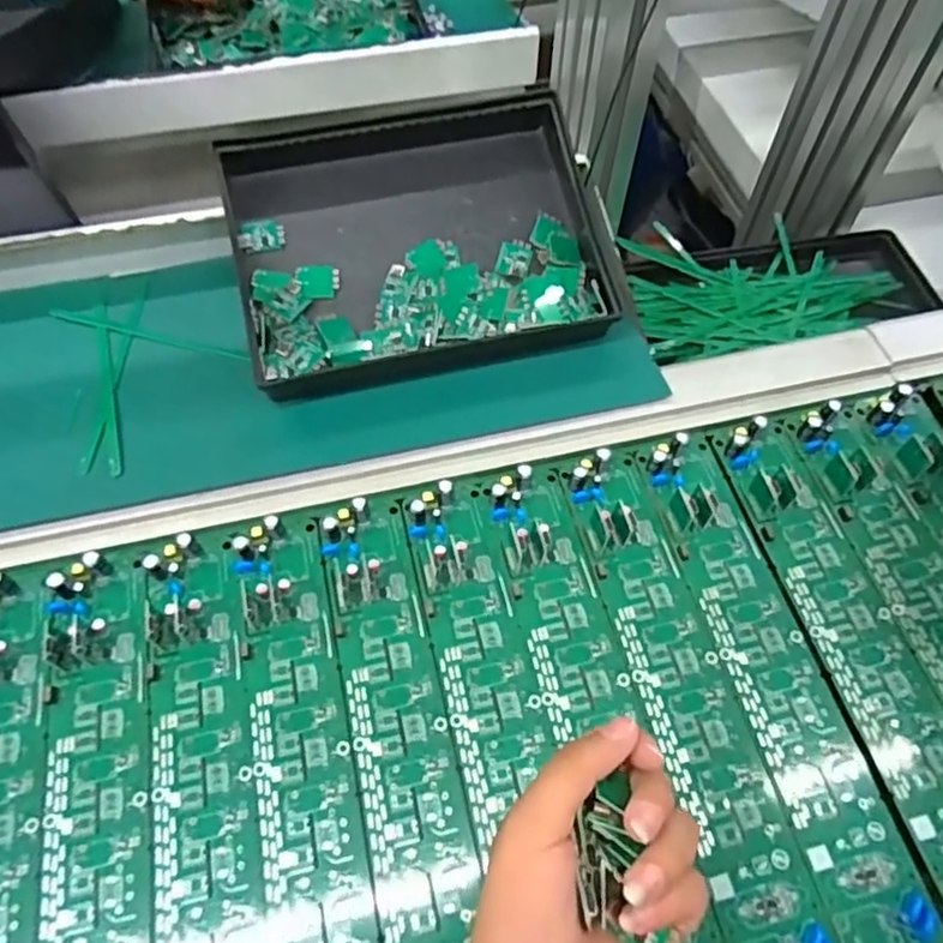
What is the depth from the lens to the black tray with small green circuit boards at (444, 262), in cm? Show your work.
Edges: (237, 275), (591, 215)
True size parallel to the image plane ≈ 23.5 cm
Apparent size = √((591 - 237)² + (275 - 215)²) = 359 px
Focal length ≈ 740 px
Depth = focal length · true size / apparent size = 740 · 23.5 / 359 = 48.4 cm
